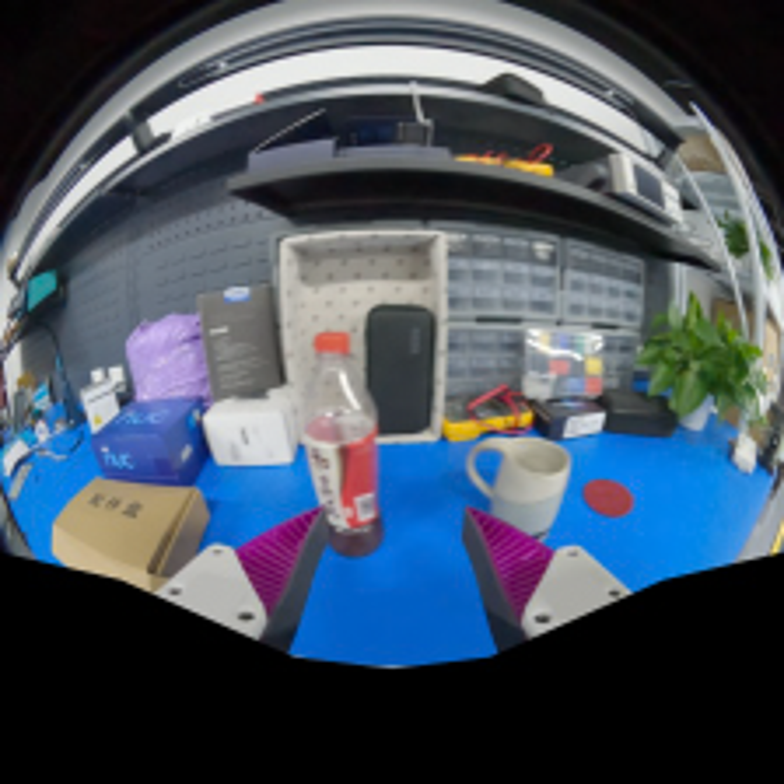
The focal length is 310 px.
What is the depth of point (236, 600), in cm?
6.2
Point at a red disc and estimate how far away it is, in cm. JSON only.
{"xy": [610, 498], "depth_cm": 33.1}
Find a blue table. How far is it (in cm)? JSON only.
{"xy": [404, 589], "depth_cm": 25.3}
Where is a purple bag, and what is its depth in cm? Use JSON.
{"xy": [169, 358], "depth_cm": 45.4}
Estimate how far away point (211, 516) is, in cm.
33.4
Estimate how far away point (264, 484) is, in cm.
41.1
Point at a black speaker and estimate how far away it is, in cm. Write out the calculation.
Pixel: (400, 365)
Edges: (400, 306), (400, 432)
Apparent size = 432 - 306 = 126 px
Actual size ≈ 20.8 cm
Distance = focal length * actual size / apparent size = 310 * 20.8 / 126 = 51.2 cm
